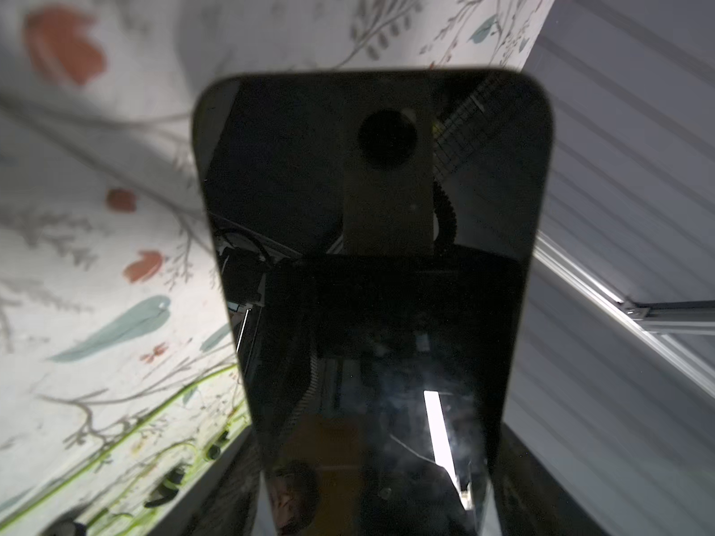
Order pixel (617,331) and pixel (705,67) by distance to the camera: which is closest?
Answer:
pixel (705,67)
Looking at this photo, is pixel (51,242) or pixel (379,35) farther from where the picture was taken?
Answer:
pixel (379,35)
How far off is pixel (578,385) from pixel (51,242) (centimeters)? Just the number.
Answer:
81.2
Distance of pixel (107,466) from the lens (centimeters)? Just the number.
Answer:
15.5
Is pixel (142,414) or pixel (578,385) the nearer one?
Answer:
pixel (142,414)
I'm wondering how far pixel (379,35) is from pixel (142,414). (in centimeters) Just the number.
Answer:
18.8
